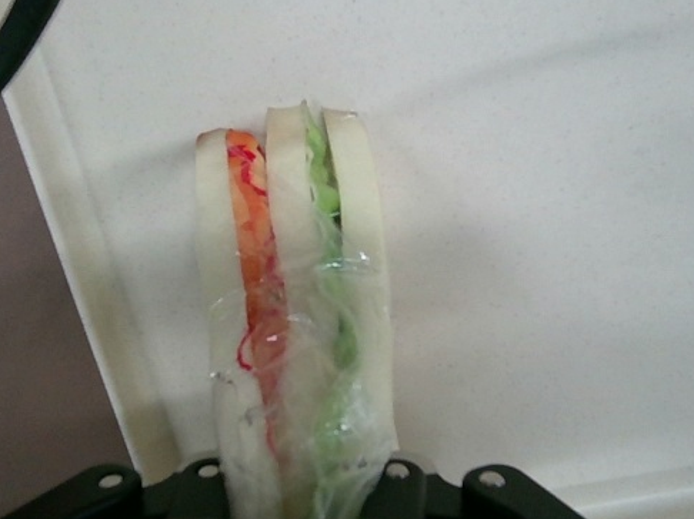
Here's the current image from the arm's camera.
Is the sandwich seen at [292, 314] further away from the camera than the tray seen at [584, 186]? Nope.
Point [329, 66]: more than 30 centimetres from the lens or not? Nope.
